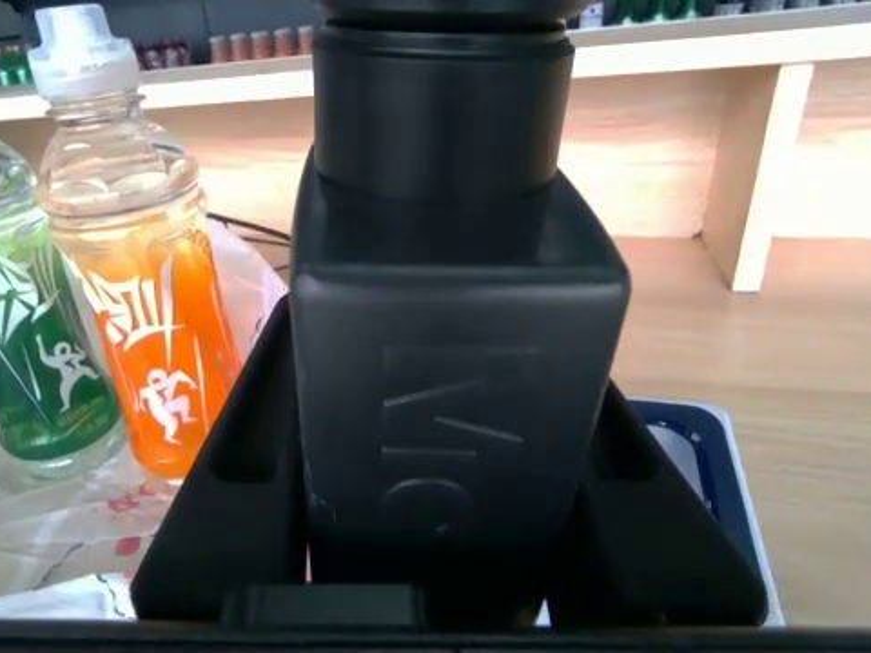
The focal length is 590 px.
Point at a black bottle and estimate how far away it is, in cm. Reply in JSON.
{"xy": [463, 280], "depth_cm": 5.7}
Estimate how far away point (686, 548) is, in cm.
7.1
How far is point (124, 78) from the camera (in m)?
0.225
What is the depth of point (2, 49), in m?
1.761
